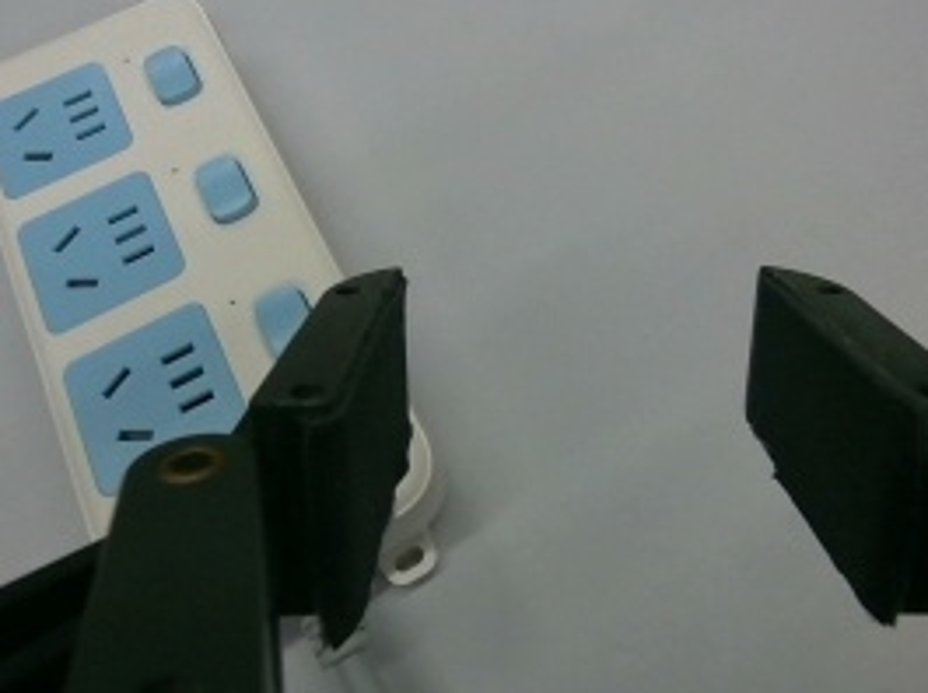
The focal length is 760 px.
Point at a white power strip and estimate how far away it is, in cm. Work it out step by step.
Position in the image: (106, 250)
Opposite edges: (22, 310), (300, 194)
Size in the image = sqrt((300 - 22)^2 + (310 - 194)^2) = 301 px
Physical size: about 7.0 cm
Depth = focal length * physical size / size in the image = 760 * 7.0 / 301 = 17.7 cm
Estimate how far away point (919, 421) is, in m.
0.070
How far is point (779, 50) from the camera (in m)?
0.241
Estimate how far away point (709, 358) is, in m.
0.198
